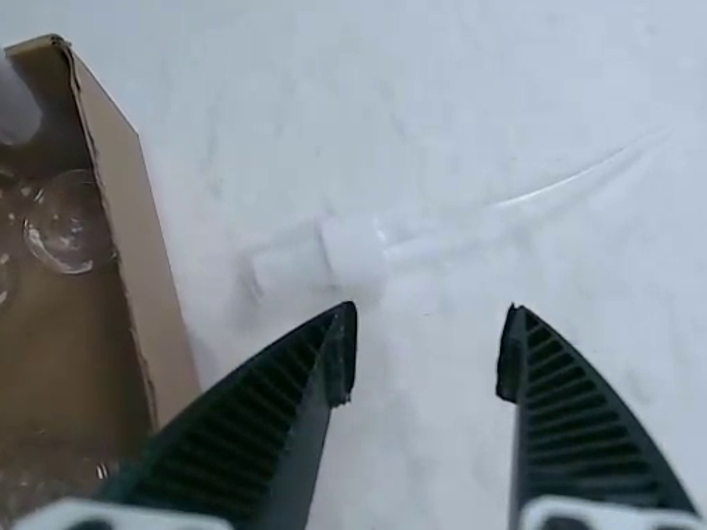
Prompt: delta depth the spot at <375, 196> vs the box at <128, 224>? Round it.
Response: 0.04 meters

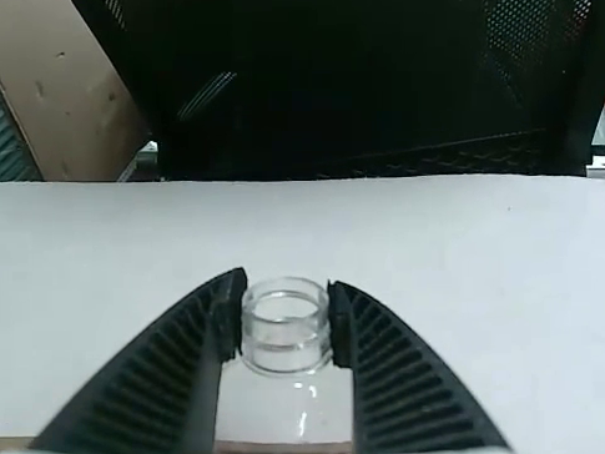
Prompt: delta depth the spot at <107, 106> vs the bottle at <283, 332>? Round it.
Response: 1.16 meters

